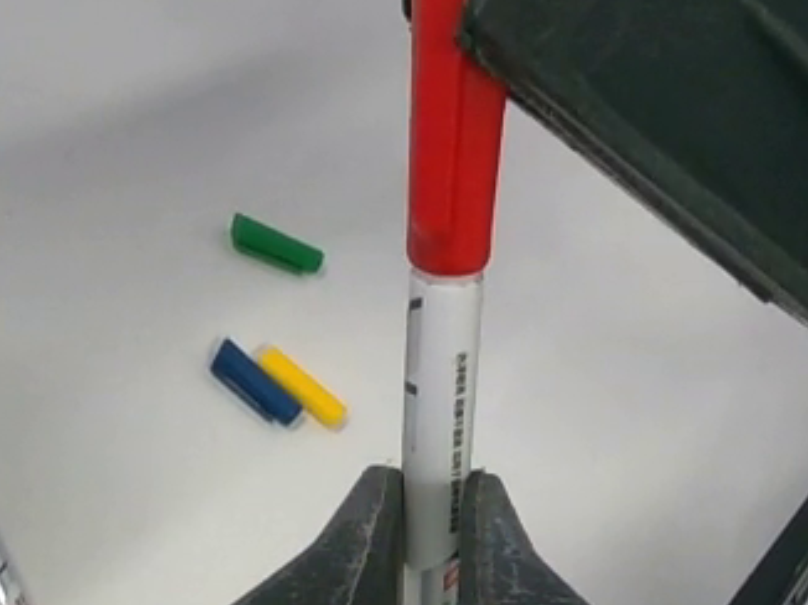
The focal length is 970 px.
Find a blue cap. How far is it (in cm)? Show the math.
Position in the image: (236, 368)
Edges: (216, 352), (291, 421)
Size in pixels = sqrt((291 - 216)^2 + (421 - 352)^2) = 102 px
Actual size ≈ 4.0 cm
Depth = focal length * actual size / size in pixels = 970 * 4.0 / 102 = 38.0 cm
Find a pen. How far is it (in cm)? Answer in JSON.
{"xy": [457, 102], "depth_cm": 11.0}
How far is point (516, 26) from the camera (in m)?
0.104
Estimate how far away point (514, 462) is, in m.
0.454
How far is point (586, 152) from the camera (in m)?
0.123
